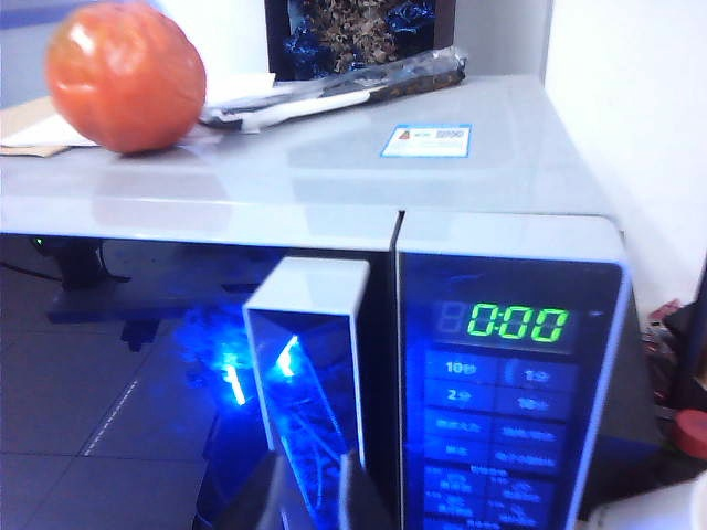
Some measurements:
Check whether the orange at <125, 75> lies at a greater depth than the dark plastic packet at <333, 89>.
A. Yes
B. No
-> B
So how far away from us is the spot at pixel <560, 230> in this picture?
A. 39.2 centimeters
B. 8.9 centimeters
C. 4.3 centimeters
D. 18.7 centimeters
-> D
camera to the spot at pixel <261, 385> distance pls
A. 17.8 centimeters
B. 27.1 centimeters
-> A
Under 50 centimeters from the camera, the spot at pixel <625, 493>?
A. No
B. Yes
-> B
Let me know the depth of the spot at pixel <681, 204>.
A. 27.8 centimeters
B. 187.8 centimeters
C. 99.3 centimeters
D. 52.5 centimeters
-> D
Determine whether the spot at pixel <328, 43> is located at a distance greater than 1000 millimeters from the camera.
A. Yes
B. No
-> B
